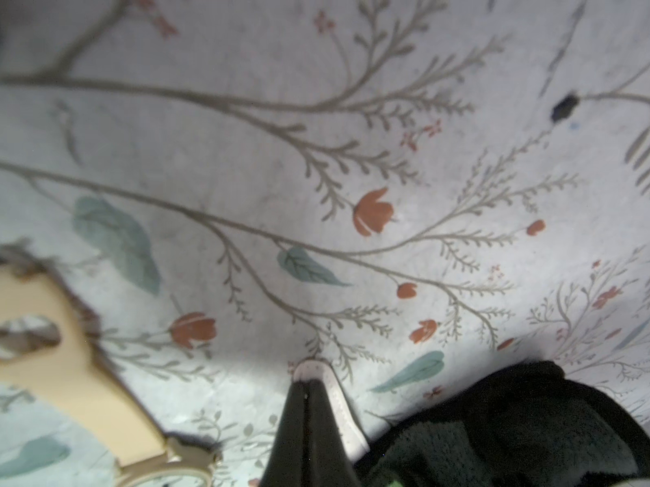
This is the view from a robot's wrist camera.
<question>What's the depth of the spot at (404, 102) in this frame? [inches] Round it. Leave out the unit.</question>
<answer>2</answer>
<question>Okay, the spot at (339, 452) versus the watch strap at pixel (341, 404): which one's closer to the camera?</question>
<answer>spot at (339, 452)</answer>
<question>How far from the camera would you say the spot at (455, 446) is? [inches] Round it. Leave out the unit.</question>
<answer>5</answer>
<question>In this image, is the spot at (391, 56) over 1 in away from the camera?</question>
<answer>yep</answer>
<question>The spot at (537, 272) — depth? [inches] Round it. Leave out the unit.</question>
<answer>4</answer>
